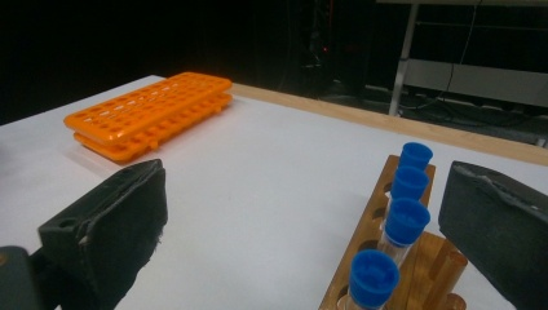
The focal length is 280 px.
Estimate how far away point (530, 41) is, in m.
1.459
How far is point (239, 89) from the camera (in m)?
0.646
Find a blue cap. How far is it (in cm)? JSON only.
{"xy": [374, 269], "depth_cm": 10.4}
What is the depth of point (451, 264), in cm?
16.5
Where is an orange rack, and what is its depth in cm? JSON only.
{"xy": [122, 127], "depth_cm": 37.1}
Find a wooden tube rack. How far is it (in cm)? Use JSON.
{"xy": [419, 279], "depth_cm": 21.2}
